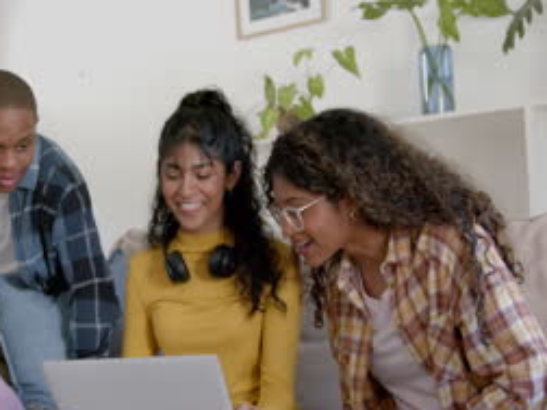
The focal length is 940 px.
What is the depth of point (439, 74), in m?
2.705
